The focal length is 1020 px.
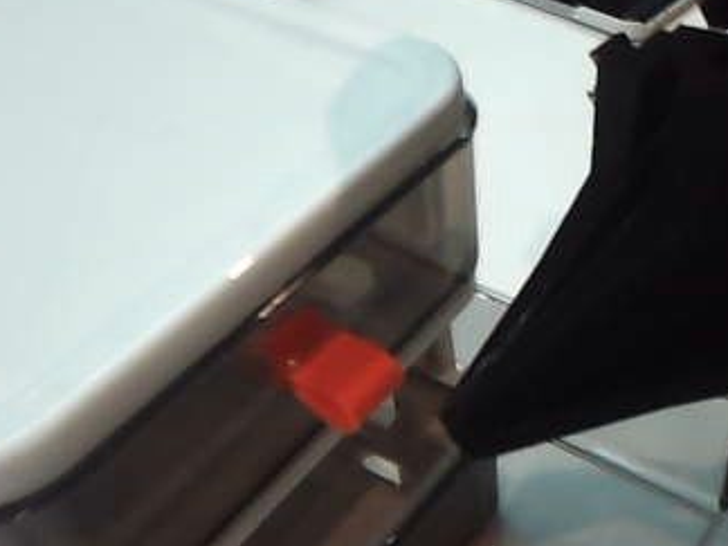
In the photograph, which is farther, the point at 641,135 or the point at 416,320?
the point at 416,320

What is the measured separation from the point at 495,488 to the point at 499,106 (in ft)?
0.74

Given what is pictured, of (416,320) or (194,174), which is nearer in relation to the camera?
(194,174)

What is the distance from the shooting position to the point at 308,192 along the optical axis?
0.19 metres

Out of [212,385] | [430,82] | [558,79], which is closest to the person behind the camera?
[212,385]

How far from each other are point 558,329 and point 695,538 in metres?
0.14

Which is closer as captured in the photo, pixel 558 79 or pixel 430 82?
pixel 430 82

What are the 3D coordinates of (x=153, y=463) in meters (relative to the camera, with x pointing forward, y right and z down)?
(0.184, -0.037, 0.034)

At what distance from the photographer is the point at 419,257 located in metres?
0.23

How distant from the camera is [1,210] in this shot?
0.20 m

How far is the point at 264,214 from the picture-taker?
0.19 metres

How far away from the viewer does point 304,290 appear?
0.646 ft

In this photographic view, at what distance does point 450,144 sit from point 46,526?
108 mm

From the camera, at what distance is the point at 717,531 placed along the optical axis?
0.30 meters

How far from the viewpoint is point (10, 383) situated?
163 millimetres

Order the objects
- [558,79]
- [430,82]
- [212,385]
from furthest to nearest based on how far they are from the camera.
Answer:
1. [558,79]
2. [430,82]
3. [212,385]

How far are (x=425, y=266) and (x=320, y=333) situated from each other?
0.04m

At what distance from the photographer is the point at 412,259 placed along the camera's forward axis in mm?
224

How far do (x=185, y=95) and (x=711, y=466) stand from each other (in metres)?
0.20

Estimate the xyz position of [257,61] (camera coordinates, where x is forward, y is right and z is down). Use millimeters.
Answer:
(228, -22, -45)

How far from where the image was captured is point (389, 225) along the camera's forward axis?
0.21m

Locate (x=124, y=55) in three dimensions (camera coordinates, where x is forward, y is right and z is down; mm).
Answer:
(236, -51, -47)

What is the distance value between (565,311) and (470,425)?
1.14 inches
